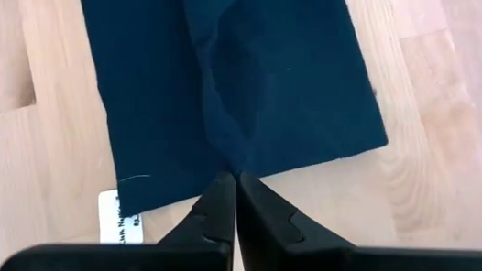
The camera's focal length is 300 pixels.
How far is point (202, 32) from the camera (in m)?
0.263
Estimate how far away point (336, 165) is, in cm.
25.9
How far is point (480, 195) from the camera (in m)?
0.257
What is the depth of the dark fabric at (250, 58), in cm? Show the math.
Real size ≈ 23.0 cm
Opposite edges: (100, 89), (354, 38)
Apparent size = sqrt((354 - 100)^2 + (89 - 38)^2) = 259 px
Distance = focal length * real size / apparent size = 300 * 23.0 / 259 = 26.6 cm
